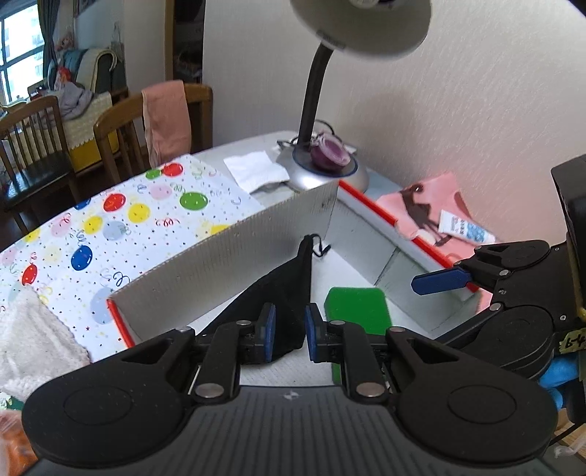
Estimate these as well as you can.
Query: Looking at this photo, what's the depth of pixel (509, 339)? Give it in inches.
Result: approx. 3.5 inches
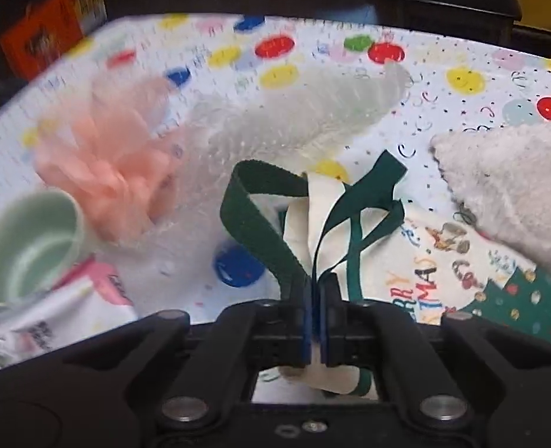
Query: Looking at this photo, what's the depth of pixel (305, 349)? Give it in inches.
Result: approx. 4.2 inches
